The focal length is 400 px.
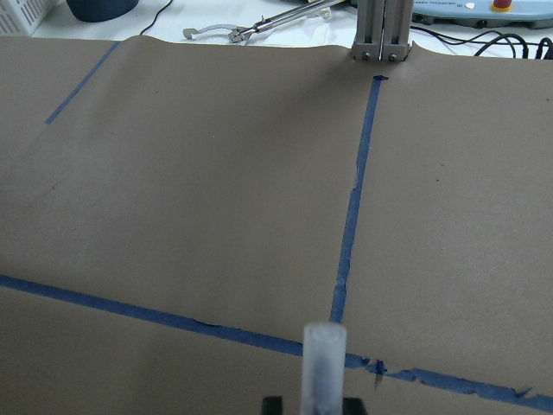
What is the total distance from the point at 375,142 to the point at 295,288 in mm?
188

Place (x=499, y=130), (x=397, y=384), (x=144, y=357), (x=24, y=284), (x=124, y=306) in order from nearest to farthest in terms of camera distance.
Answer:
(x=397, y=384) → (x=144, y=357) → (x=124, y=306) → (x=24, y=284) → (x=499, y=130)

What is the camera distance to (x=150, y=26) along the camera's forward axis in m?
0.858

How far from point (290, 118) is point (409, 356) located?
286 millimetres

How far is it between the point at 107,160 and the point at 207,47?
238 mm

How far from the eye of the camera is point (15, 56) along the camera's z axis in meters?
0.626

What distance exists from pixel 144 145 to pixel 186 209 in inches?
4.59

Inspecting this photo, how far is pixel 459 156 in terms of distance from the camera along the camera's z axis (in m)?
0.401

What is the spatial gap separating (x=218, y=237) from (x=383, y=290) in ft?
0.506

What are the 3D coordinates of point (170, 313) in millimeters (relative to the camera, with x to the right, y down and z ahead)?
(-88, 89, 331)

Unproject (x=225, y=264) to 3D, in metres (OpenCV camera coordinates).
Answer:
(-0.046, 0.051, 0.354)

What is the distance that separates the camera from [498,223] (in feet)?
1.146

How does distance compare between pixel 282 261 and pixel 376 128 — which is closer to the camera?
pixel 282 261

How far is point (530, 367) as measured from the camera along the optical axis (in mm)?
276

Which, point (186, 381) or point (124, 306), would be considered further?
point (124, 306)

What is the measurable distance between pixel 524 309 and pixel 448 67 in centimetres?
31.4

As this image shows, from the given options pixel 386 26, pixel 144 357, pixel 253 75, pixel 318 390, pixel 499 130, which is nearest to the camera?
pixel 318 390

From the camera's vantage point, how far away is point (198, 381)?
0.966ft

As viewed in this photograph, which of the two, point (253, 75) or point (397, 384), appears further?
point (253, 75)

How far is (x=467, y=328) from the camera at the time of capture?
0.975 ft

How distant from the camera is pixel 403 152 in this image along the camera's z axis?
16.23 inches

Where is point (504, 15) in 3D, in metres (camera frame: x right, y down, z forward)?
(0.389, -0.327, 0.683)

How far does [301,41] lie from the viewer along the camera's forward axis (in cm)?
73.8
